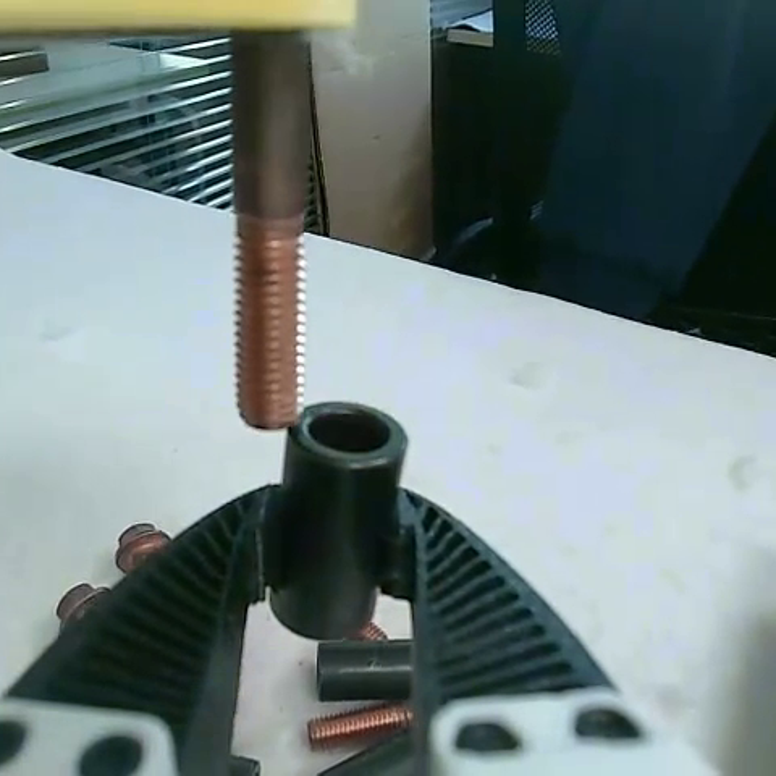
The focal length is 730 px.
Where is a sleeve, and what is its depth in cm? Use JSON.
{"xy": [340, 459], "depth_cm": 11.4}
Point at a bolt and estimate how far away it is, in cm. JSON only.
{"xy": [269, 307], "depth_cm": 9.8}
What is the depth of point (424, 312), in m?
0.427
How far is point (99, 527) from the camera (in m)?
0.275
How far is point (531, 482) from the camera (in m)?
0.300
